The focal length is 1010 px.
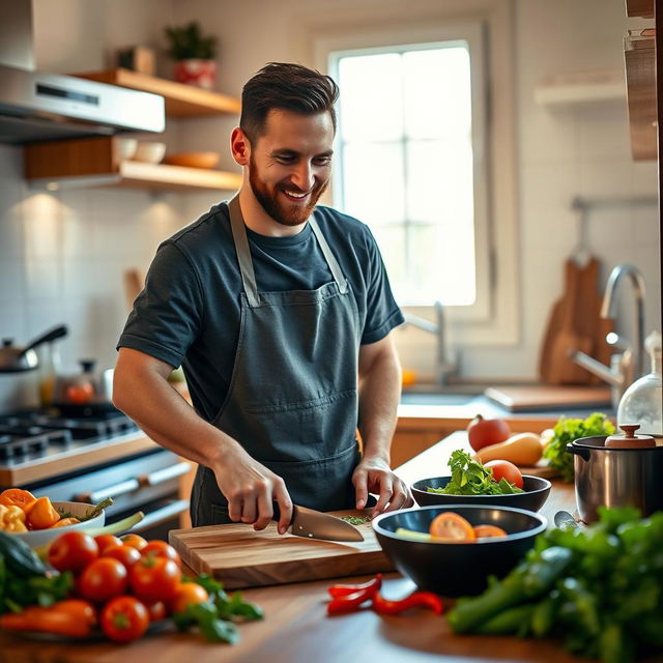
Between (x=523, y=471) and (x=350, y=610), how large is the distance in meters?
0.96

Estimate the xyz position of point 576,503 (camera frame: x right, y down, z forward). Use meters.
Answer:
(0.46, 0.32, 1.88)

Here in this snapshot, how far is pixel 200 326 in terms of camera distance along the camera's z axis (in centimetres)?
200

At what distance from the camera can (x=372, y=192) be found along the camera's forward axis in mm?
4324

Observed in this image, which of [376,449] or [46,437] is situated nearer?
[376,449]

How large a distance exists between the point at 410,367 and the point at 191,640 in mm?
3072

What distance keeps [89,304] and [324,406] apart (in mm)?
2160

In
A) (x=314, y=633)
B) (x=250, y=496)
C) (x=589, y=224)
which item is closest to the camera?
(x=314, y=633)

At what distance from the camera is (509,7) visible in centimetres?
396

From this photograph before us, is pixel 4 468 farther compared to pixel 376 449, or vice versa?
pixel 4 468

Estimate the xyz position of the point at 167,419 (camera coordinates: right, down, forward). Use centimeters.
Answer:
(-29, 15, 178)

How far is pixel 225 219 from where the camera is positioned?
6.85 feet

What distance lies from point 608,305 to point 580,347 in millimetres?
924

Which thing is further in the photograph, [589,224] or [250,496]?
[589,224]

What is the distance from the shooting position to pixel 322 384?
2.11 meters

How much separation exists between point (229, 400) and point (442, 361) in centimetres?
218

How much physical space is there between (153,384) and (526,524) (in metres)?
0.73

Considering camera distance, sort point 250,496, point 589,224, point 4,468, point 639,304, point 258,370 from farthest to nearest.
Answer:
point 589,224
point 639,304
point 4,468
point 258,370
point 250,496

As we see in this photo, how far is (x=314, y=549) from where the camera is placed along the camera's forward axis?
1546mm

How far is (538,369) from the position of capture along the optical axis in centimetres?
403

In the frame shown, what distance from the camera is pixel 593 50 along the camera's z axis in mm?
3873

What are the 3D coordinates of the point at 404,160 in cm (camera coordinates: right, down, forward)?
(31, -72, 427)

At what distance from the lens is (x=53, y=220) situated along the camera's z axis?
3824mm
